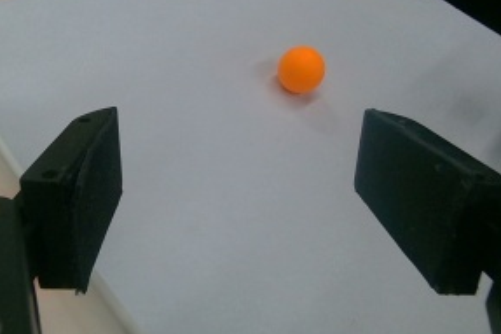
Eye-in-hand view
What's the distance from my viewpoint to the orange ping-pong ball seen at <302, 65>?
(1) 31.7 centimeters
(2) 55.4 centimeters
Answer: (1)
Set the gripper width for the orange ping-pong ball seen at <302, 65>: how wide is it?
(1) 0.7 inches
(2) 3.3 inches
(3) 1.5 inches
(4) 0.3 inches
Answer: (3)
